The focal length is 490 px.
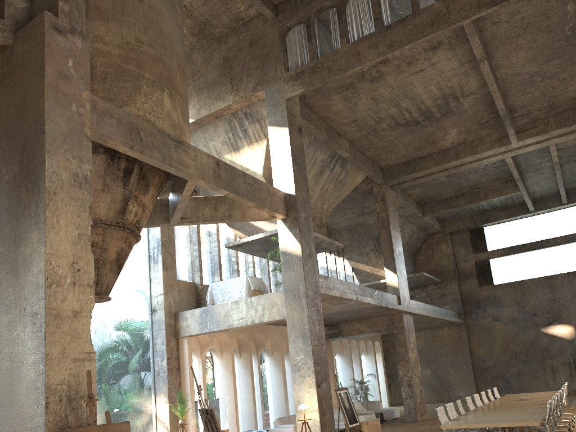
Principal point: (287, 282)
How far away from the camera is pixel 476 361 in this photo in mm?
25206

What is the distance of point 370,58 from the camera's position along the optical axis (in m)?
11.4

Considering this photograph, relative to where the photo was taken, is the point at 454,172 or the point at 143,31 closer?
the point at 143,31

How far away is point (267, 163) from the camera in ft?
47.5

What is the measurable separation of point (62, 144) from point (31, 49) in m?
1.32

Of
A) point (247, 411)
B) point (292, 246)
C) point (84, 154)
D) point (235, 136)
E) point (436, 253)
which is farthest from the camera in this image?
point (436, 253)

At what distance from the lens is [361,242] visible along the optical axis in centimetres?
2446

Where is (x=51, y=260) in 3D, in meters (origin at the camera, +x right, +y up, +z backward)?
(-2.61, 0.24, -5.45)

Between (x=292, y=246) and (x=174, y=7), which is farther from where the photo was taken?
(x=292, y=246)

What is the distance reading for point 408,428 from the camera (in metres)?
15.4

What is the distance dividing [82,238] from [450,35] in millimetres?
10004

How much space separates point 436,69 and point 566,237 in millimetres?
14788

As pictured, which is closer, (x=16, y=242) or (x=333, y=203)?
(x=16, y=242)

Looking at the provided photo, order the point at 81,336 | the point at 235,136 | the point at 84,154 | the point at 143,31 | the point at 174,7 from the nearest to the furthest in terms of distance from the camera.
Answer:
the point at 81,336 < the point at 84,154 < the point at 143,31 < the point at 174,7 < the point at 235,136

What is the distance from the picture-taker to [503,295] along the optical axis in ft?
81.7

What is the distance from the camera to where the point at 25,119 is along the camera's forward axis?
19.5ft

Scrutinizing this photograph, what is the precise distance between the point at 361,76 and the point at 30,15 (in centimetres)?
847

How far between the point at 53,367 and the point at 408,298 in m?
15.2

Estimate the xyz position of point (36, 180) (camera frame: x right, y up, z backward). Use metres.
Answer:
(-2.89, 1.17, -5.67)

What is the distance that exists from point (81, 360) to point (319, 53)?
10176 millimetres

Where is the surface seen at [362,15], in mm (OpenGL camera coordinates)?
(1816, 6514, -12043)

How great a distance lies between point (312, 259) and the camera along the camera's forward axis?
12.1 m

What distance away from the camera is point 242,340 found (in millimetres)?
16524
